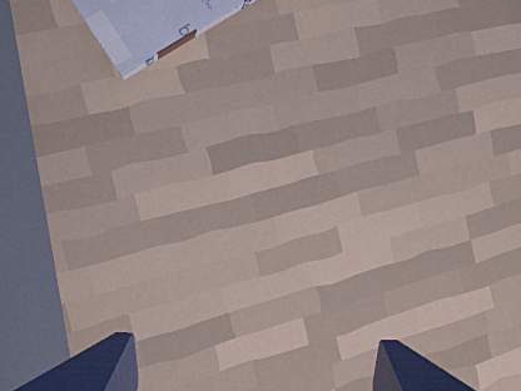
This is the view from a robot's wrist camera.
**Question:** Figure out the distance from the fingertips to the spot at (35, 236). (in meters)
**Answer:** 0.214

